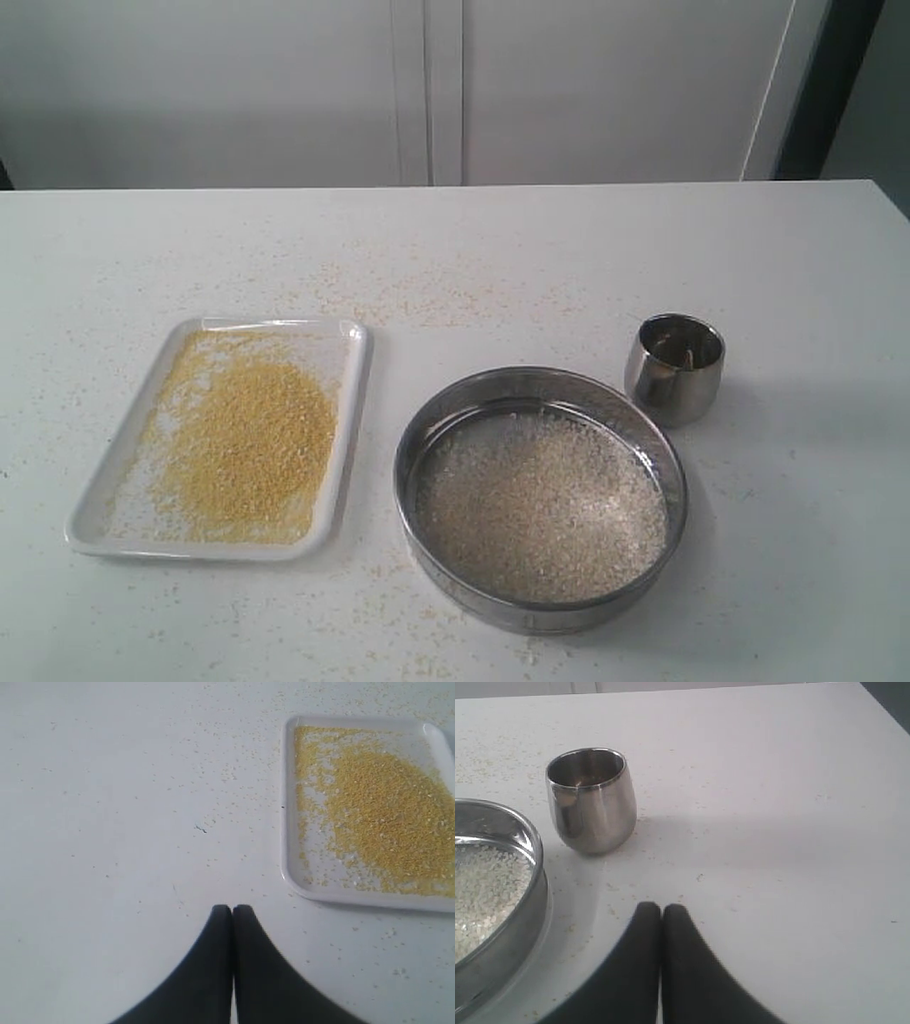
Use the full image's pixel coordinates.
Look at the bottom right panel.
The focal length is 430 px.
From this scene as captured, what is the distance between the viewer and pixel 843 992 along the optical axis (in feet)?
0.930

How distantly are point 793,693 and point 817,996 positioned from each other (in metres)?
0.504

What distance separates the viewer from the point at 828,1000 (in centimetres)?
28.0

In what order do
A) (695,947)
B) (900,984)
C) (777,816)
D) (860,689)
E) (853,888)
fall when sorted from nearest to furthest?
(695,947) → (900,984) → (853,888) → (777,816) → (860,689)

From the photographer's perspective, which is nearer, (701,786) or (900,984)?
(900,984)

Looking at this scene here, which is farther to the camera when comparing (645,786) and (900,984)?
(645,786)

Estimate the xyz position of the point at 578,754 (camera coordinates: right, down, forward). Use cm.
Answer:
(-9.5, -9.0, 38.2)

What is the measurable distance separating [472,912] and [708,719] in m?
0.403

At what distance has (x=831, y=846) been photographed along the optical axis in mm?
386

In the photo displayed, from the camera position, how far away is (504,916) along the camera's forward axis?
33.8cm

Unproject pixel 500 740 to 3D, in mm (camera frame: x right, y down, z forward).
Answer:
(-256, -157, 579)

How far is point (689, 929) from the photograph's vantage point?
10.4 centimetres

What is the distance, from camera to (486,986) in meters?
0.275

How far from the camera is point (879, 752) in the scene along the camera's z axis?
1.649ft

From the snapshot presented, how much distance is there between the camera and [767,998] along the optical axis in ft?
0.925

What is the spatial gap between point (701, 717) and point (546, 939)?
405 mm

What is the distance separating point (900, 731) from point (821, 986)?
0.390 m

